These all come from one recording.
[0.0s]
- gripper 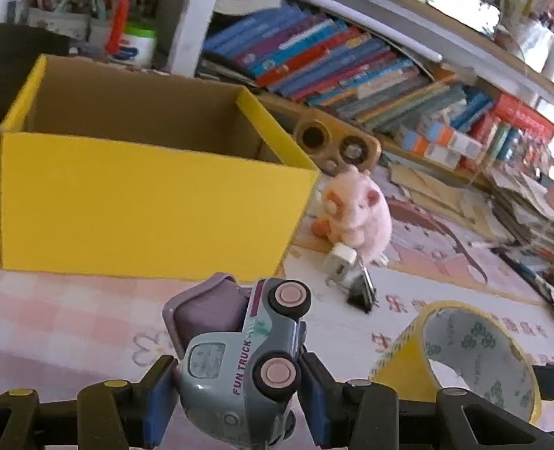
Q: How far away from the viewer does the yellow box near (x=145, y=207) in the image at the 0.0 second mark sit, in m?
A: 0.300
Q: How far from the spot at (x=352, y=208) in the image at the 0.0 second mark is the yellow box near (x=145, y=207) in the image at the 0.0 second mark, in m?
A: 0.209
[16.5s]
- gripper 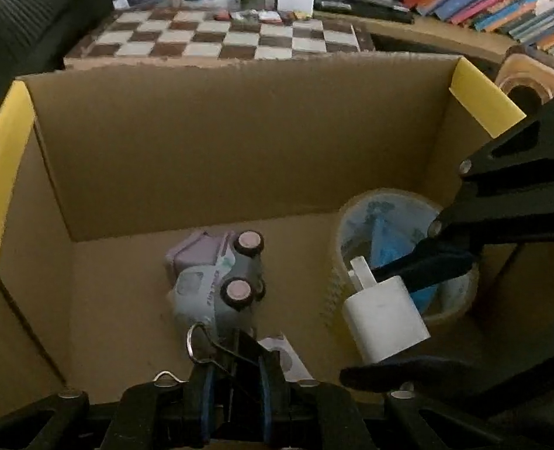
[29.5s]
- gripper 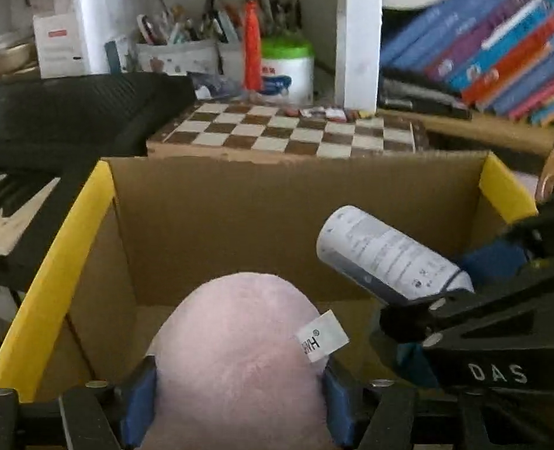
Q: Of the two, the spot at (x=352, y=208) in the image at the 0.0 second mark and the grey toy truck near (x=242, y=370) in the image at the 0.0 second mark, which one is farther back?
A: spot at (x=352, y=208) in the image at the 0.0 second mark
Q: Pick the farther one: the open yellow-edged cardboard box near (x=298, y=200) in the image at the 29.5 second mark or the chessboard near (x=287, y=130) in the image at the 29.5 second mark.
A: chessboard
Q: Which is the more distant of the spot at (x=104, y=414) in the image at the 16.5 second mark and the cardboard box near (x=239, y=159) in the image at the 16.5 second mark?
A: cardboard box near (x=239, y=159) in the image at the 16.5 second mark
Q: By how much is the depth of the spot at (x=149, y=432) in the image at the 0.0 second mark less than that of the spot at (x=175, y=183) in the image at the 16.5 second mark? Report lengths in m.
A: 0.145
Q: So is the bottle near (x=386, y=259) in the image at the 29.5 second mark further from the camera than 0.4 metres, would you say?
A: No.
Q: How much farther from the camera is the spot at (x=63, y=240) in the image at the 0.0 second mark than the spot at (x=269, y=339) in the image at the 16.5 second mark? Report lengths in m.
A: 0.090
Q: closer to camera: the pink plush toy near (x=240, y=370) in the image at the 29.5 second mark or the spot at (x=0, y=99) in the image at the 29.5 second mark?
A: pink plush toy near (x=240, y=370) in the image at the 29.5 second mark
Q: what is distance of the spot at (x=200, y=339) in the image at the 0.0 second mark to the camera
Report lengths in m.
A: 0.130
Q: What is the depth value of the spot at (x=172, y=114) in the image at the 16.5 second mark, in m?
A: 0.204
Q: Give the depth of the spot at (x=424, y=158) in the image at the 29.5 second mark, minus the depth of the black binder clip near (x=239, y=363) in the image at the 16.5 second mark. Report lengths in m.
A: 0.119
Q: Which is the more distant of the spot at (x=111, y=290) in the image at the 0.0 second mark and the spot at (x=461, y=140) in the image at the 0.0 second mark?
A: spot at (x=461, y=140) in the image at the 0.0 second mark
